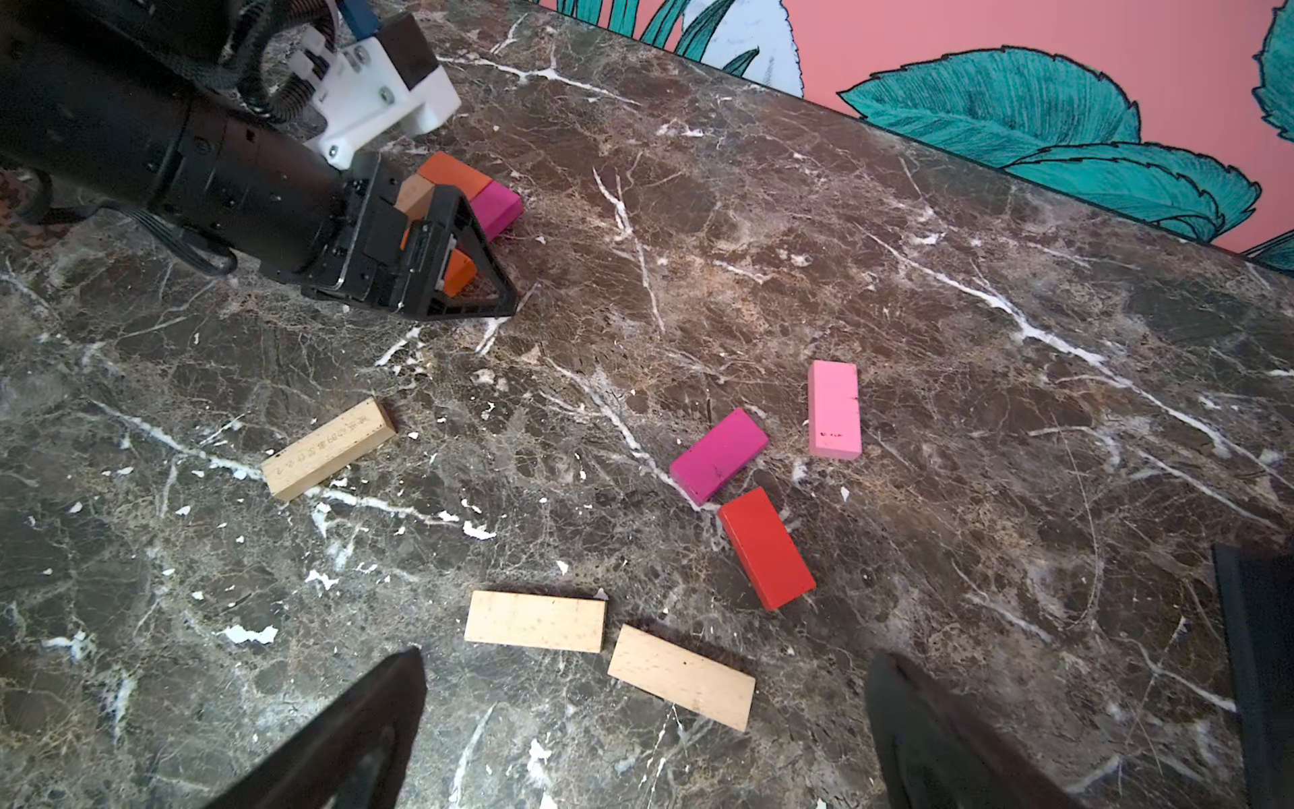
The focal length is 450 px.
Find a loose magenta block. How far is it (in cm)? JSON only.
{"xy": [720, 456], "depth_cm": 28.6}
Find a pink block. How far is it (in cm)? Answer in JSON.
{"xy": [834, 418], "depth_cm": 29.4}
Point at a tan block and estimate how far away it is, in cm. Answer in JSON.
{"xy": [536, 621], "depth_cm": 25.0}
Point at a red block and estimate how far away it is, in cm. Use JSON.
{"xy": [767, 548], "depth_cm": 26.4}
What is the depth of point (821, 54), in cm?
43.4
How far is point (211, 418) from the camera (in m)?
0.31
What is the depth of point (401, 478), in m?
0.30
